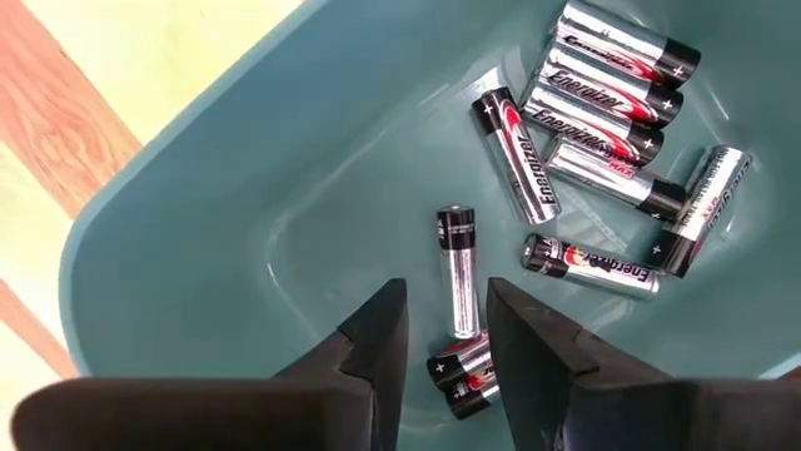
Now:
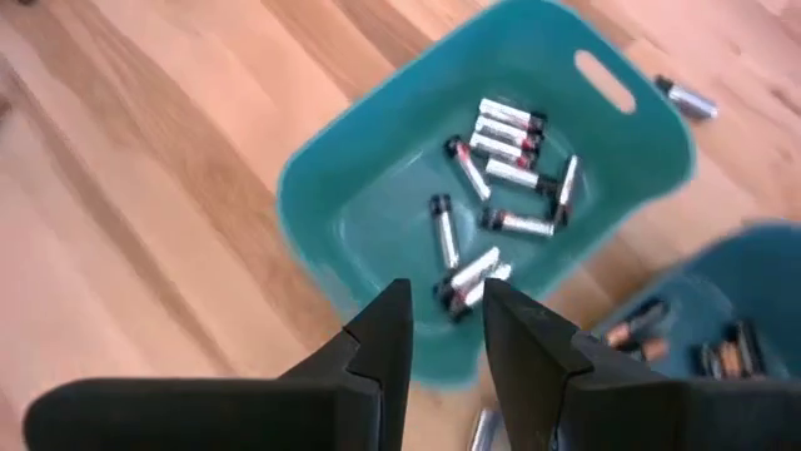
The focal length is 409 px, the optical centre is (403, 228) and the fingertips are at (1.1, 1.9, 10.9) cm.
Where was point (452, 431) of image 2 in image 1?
out of view
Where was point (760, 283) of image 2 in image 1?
out of view
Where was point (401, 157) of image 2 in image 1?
[388, 123]
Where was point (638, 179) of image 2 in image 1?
out of view
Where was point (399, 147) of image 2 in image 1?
[387, 105]
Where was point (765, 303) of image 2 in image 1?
out of view
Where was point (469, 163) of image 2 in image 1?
[520, 148]
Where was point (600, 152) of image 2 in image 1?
[784, 134]
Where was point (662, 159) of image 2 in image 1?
out of view
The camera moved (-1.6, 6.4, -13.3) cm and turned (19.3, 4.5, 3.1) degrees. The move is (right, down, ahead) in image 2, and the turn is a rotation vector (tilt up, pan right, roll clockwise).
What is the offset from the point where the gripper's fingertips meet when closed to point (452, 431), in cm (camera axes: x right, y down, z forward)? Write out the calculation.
In image 1: out of view, so can't triangulate
Depth by eye ≈ 26.0 cm
Right of the camera = (x - centre x) * depth / focal length = (452 - 403) * 26.0 / 409 = 3.1 cm
Down from the camera = (y - centre y) * depth / focal length = (431 - 228) * 26.0 / 409 = 12.9 cm
From the fingertips = (right, down, depth) - fingertips = (3.1, 12.9, 26.0) - (1.1, 1.9, 10.9) = (2.0, 11.0, 15.1) cm
If I closed now, would that point be between the fingertips? no
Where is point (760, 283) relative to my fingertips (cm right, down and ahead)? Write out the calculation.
In image 1: out of view, so can't triangulate
Depth by eye ≈ 23.9 cm
Right of the camera ≈ 21.1 cm
Down from the camera ≈ 3.3 cm
From the fingertips = (right, down, depth) - fingertips = (21.1, 3.3, 23.9) - (1.1, 1.9, 10.9) = (20.0, 1.4, 13.0) cm
If I closed now, would that point be between the fingertips? no
